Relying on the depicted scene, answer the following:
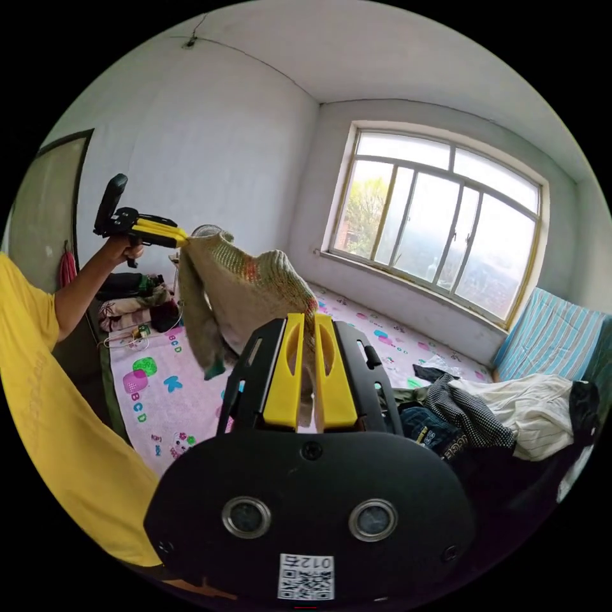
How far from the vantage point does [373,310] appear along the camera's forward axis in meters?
2.018

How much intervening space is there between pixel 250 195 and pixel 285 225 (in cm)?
69.0

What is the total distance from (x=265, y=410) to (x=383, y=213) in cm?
234.5

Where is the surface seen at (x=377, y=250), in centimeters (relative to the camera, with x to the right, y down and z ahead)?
(85.4, -75.5, 202.3)

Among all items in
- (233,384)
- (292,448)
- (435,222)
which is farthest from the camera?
(435,222)

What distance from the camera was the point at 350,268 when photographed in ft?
6.717

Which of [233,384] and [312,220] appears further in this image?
[312,220]

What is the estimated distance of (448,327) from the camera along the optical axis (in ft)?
5.266

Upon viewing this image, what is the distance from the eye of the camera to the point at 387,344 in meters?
1.423

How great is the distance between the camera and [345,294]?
2.173 m

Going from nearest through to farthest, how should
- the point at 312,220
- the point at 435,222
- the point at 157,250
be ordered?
the point at 157,250 < the point at 435,222 < the point at 312,220

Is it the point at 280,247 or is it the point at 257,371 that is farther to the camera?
the point at 280,247

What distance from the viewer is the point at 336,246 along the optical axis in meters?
2.264

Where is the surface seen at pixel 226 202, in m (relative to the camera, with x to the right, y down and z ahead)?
(-0.777, -1.054, 1.440)

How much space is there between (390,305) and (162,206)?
94.75 inches

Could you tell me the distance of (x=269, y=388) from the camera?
70 mm

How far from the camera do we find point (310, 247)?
2.260 m

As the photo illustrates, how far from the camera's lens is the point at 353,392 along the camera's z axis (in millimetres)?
68

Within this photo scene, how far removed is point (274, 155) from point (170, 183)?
45.92 inches

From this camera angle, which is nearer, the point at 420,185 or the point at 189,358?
the point at 189,358

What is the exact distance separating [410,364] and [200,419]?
139.5cm

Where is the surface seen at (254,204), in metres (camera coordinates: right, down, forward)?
(-0.577, -1.160, 1.698)

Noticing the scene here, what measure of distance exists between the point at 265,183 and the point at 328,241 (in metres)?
1.058
